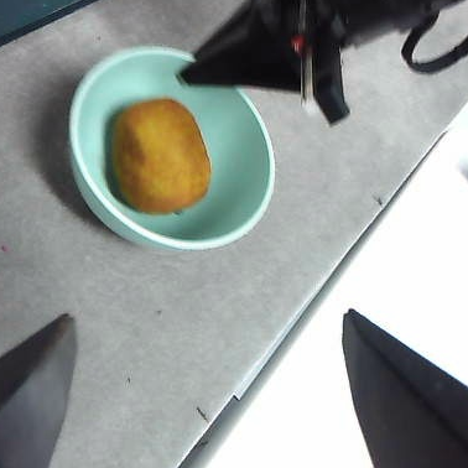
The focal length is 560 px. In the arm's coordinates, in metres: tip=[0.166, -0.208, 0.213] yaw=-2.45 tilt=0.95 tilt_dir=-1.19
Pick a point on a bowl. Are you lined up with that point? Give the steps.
Bowl: pixel (136, 74)
Going straight down, the gripper lands at: (61, 436)
Error right in the image ≈ 0.011 m
Error up in the image ≈ 0.196 m
Image right, in the arm's axes = (cos(yaw), sin(yaw)) = (cos(-2.45), sin(-2.45)) = (-0.770, -0.638)
Image up, in the arm's axes = (-sin(yaw), cos(yaw)) = (0.638, -0.770)
Move = error right × image right + error up × image up = 0.011 × (-0.770, -0.638) + 0.196 × (0.638, -0.770) = (0.117, -0.158) m
Goal = tip + move = (0.166, -0.208) + (0.117, -0.158) = (0.283, -0.366) m
Length of the move = √(0.117² + (-0.158)²) = 0.197 m
Lined up (within 0.02 m)? 0.197 ≥ 0.02, so no
